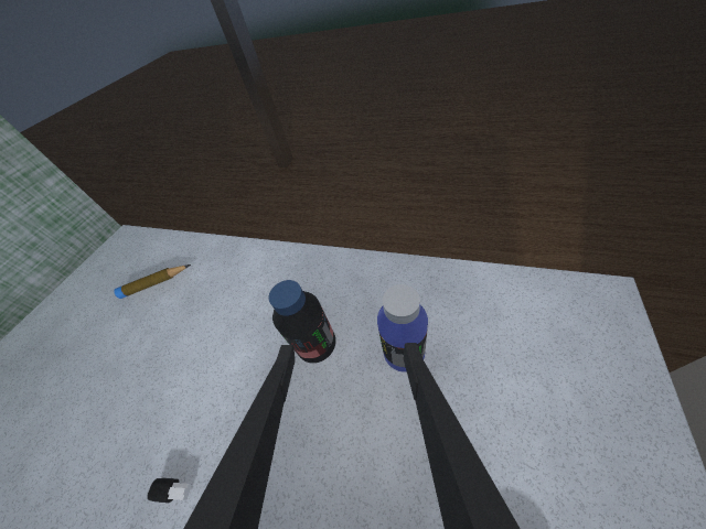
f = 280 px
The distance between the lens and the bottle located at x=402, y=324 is 23.1 cm.
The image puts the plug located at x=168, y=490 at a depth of 25.2 cm.
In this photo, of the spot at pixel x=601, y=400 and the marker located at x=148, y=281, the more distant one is the marker located at x=148, y=281.
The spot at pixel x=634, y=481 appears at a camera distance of 21.9 cm.
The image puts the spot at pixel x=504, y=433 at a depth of 25.0 cm.
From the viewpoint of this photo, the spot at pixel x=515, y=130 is 162.8 cm away.
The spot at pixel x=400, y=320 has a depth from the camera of 22.4 cm.
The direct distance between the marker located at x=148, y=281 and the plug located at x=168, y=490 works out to 28.4 cm.
